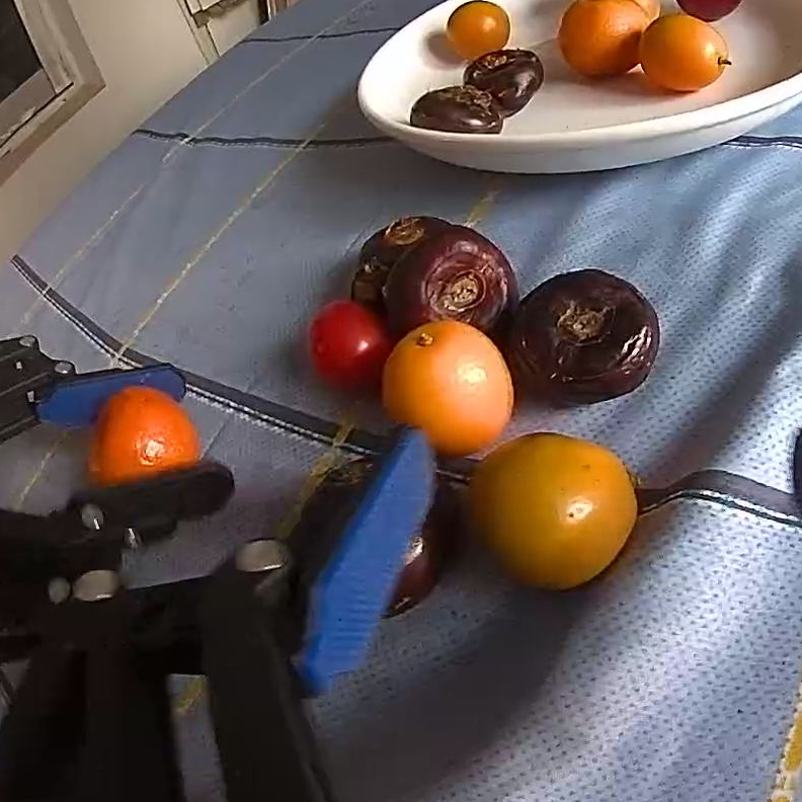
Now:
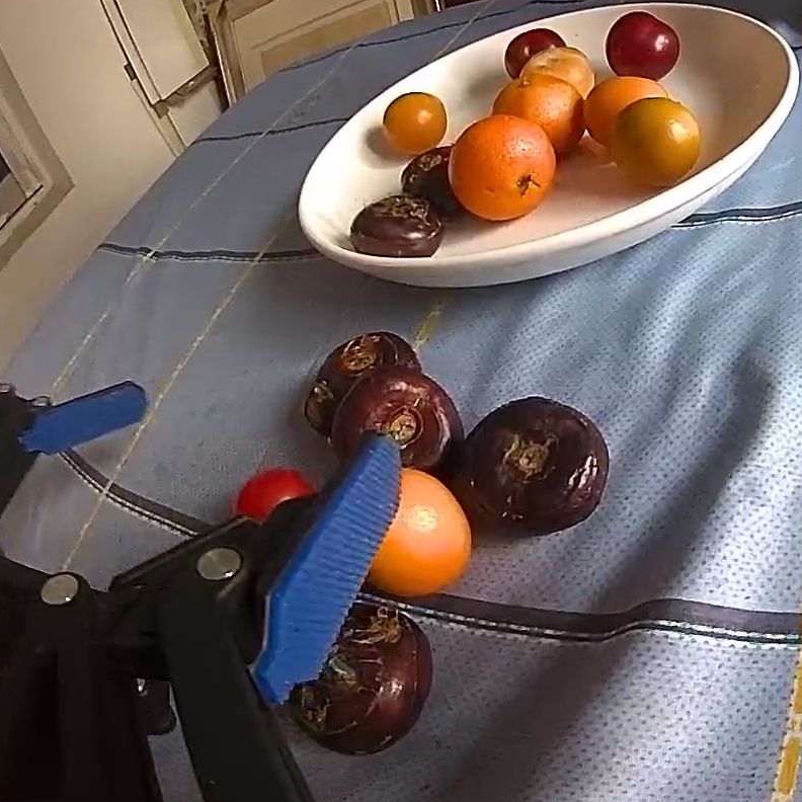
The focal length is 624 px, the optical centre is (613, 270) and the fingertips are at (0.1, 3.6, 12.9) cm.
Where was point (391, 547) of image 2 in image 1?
[433, 399]
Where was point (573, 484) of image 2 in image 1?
[627, 351]
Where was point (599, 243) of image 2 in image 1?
[661, 140]
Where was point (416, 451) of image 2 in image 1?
[475, 313]
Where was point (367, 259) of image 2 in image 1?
[429, 135]
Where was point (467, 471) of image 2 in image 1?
[519, 333]
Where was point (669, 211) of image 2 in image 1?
[731, 119]
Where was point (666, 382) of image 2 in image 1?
[717, 278]
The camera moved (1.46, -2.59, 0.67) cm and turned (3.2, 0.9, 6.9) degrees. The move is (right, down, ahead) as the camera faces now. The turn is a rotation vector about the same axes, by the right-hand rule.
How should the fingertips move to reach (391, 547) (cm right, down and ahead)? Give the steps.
Same point in image 1: (433, 399)
Lens distortion: too large to triangulate
Depth by eye ≈ 13.9 cm
Right of the camera ≈ -5.6 cm
Down from the camera ≈ 7.0 cm
From the fingertips = (right, down, depth) - fingertips = (-5.6, 7.0, 13.9) - (0.1, 3.6, 12.9) = (-5.7, 3.4, 1.0) cm
Would closing now pinch that exact spot? no
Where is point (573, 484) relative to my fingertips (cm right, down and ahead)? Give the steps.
Same point in image 1: (627, 351)
Lens distortion: too large to triangulate
Depth by eye ≈ 15.6 cm
Right of the camera ≈ -1.1 cm
Down from the camera ≈ 5.6 cm
From the fingertips = (right, down, depth) - fingertips = (-1.1, 5.6, 15.6) - (0.1, 3.6, 12.9) = (-1.2, 2.0, 2.7) cm
Would closing now pinch that exact spot? no
